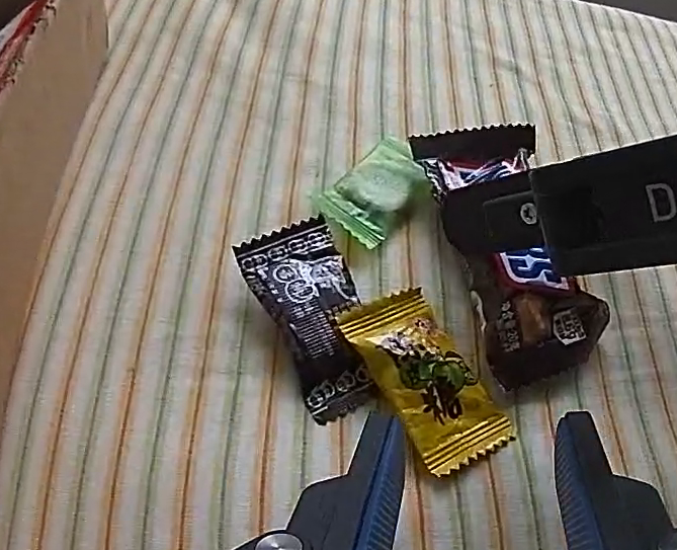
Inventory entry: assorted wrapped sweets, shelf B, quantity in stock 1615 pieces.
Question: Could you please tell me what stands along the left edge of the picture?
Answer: It is the side of a brown object that looks like a cardboard box.

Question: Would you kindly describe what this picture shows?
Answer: Several small wrapped snacks in different colours lie on a striped cloth, with gripper jaws reaching in from the bottom edge.

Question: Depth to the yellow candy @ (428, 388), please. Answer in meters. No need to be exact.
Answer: 0.15 metres

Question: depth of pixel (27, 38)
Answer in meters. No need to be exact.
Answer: 0.13 metres

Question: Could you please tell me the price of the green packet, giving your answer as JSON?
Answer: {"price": null, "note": "The price can't be told from the photo."}

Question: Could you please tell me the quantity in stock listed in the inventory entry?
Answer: 1615 pieces

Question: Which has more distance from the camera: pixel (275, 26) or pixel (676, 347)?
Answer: Pixel (275, 26)

